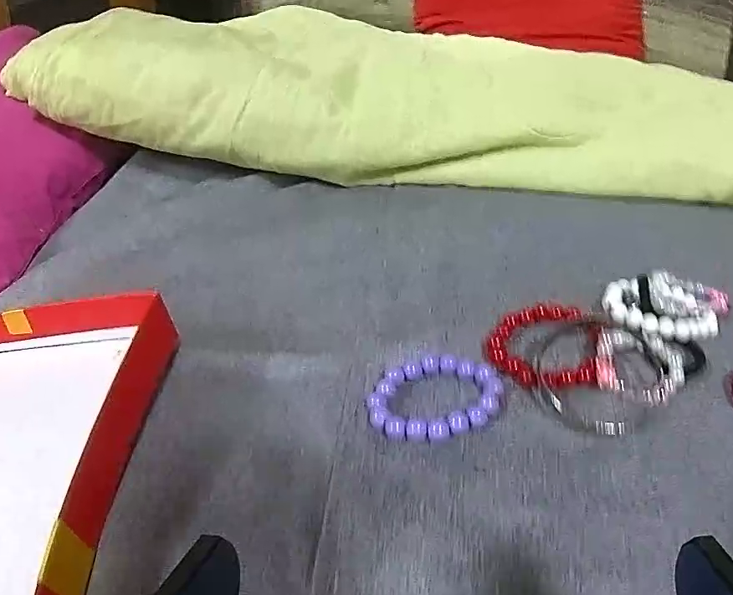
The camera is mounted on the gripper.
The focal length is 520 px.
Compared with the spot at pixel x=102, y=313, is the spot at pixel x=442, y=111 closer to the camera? no
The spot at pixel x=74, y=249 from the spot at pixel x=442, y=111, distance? 0.323 m
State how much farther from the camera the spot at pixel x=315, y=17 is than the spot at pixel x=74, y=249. 0.281 m
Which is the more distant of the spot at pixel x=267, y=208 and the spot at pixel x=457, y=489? the spot at pixel x=267, y=208
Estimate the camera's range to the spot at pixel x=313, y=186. 0.439 m
